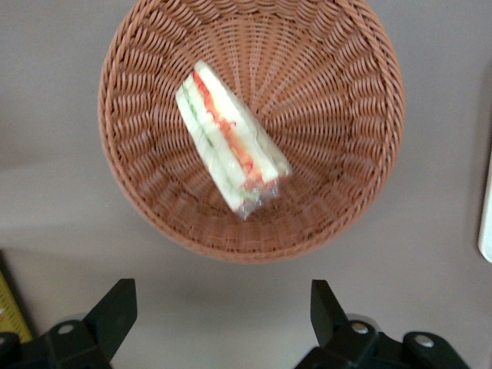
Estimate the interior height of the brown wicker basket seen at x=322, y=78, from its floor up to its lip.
0.045 m.
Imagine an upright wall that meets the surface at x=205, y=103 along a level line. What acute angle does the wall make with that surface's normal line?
45°.
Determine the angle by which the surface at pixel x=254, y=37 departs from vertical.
87°.
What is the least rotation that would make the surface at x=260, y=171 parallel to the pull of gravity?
62°.
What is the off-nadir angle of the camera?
20°.
